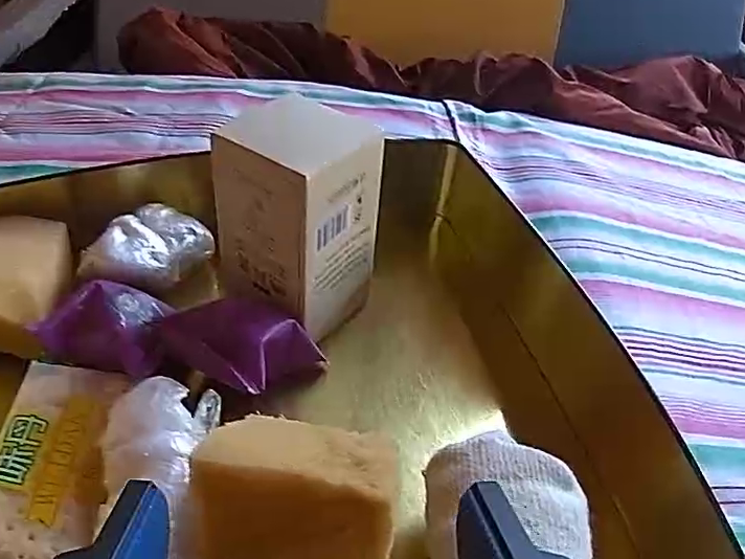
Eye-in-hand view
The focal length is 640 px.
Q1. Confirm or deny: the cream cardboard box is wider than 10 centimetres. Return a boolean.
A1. False

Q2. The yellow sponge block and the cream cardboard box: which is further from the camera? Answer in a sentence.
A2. Of the pair the yellow sponge block and the cream cardboard box, the one farther out is the cream cardboard box.

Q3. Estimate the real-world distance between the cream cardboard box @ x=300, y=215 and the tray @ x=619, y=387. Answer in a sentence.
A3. In the real scene, the cream cardboard box and the tray are separated by 14.1 centimetres, point to point.

